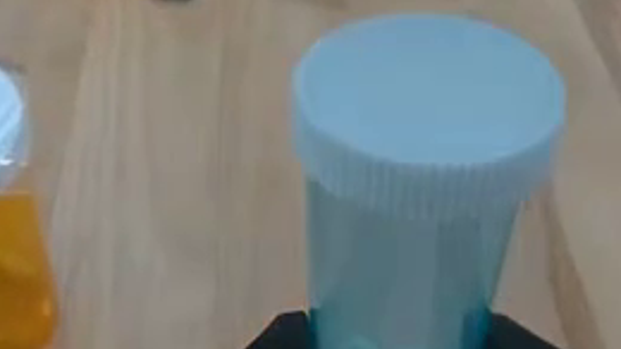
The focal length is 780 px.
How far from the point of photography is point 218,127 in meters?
0.247

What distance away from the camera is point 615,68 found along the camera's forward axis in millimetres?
287

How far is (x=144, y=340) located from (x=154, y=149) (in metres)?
0.067

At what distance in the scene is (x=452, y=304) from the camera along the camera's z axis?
0.260ft

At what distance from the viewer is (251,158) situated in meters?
0.239

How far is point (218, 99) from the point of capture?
25.6 centimetres

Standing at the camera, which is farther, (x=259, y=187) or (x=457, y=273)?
(x=259, y=187)

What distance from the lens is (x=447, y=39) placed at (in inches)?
3.18

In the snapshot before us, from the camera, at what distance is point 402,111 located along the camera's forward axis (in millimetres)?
72

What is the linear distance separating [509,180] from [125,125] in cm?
19.1

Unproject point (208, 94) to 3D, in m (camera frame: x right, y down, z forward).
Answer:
(-0.033, -0.026, 0.257)

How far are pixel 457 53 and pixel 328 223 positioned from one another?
22 millimetres

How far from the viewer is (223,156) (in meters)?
0.239

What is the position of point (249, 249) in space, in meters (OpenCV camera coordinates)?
(-0.017, 0.021, 0.215)

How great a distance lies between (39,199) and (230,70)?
0.262 feet

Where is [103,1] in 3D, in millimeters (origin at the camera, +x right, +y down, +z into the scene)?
(-75, -63, 287)

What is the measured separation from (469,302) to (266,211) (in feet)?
0.484

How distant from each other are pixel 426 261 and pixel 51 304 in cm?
13.8

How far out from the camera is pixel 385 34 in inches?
3.20
